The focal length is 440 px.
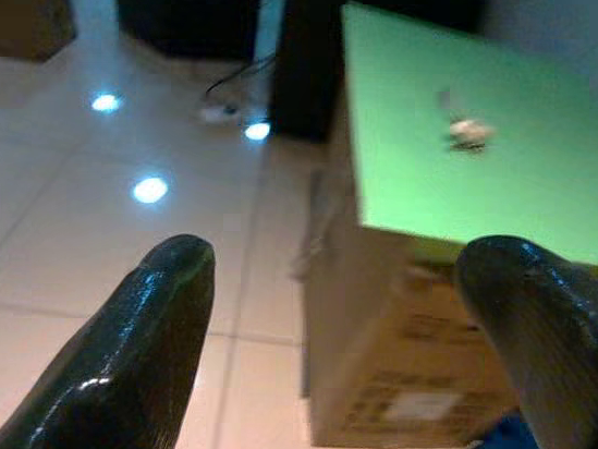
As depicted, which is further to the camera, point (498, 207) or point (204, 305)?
point (498, 207)

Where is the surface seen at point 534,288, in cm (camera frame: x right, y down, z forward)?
(4.0, 1.1, 7.5)

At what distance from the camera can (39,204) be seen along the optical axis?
1012 millimetres

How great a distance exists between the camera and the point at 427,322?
47.0cm

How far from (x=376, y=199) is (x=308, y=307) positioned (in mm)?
536

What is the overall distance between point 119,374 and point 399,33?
843 millimetres

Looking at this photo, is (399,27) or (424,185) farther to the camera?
(399,27)

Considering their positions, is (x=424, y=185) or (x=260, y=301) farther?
(x=260, y=301)

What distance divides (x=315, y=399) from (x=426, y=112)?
1.646 ft

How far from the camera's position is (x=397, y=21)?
0.833 metres

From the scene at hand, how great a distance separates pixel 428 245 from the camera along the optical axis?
38.0 cm

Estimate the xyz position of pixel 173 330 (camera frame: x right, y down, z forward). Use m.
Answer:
(-0.021, 0.018, 0.073)

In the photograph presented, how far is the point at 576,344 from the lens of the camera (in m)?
0.064

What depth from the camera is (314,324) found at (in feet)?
2.700

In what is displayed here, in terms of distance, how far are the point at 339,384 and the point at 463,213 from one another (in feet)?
1.080

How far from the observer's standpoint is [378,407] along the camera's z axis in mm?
621

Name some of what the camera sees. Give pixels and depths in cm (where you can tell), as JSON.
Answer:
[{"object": "floor cable", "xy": [239, 73]}, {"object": "cardboard box", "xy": [419, 384], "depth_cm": 57.1}]

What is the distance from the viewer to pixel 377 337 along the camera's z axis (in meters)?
0.497
